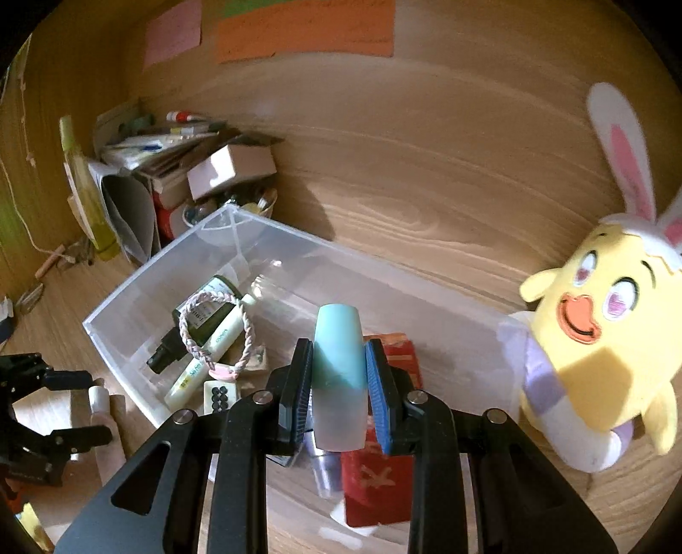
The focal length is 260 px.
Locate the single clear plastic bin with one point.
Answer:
(128, 307)

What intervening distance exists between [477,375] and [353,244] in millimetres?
195

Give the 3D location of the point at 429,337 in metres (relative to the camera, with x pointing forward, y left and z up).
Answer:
(0.219, -0.082, -0.048)

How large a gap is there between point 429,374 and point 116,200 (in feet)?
1.170

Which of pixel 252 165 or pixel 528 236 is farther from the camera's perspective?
pixel 252 165

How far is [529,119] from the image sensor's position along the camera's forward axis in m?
0.137

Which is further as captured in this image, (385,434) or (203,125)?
(203,125)

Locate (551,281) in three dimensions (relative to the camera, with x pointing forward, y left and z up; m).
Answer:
(0.188, -0.204, 0.002)

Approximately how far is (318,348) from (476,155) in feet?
0.654

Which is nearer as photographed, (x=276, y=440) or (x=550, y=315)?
(x=276, y=440)

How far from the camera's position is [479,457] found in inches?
2.25

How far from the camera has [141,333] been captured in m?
0.165

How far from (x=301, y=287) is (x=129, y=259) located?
23.2cm

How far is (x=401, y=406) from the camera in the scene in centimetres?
7.6

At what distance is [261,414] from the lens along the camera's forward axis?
0.071m

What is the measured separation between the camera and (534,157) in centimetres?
15.4

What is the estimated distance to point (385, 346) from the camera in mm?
176

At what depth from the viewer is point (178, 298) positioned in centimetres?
19.4
